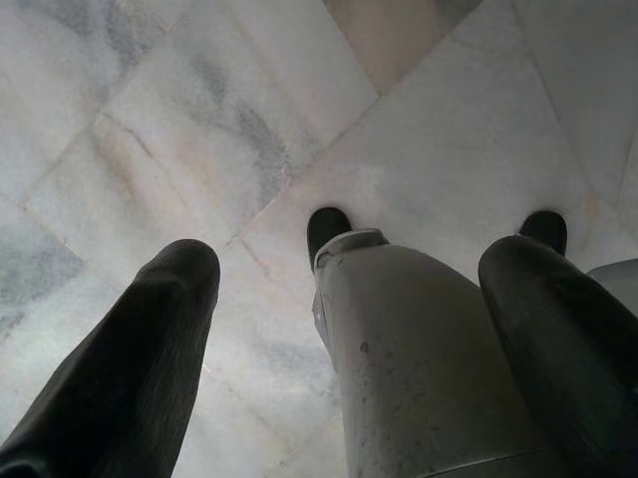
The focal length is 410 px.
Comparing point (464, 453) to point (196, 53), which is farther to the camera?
point (196, 53)

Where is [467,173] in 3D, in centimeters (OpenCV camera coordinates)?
(21.3, -9.1, 57.5)

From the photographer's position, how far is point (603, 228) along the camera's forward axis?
581 mm

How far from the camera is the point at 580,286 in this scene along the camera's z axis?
0.073m

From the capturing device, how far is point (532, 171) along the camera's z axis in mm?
573

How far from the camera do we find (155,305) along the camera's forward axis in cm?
7.0

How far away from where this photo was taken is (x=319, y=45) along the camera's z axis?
55.9 cm

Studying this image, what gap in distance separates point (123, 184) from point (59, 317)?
0.234 metres

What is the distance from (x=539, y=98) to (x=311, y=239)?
384 millimetres

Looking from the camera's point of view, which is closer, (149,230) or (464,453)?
(464,453)

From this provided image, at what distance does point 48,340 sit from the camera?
2.029 feet

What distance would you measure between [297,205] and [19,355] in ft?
1.643

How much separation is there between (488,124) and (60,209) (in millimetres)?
644

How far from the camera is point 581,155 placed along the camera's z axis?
570 mm

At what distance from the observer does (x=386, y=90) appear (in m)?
0.564

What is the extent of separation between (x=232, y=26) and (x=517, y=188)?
0.471m

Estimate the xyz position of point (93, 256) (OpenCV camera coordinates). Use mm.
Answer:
(-345, 30, 600)

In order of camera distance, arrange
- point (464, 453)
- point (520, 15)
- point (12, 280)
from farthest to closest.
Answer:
point (12, 280) > point (520, 15) > point (464, 453)

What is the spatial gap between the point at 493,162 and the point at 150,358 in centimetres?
59.4

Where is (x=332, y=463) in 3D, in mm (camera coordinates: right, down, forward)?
(20, 366, 634)

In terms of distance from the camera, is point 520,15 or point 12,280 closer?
point 520,15

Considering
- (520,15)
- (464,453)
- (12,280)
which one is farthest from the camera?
(12,280)

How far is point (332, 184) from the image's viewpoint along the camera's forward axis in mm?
580
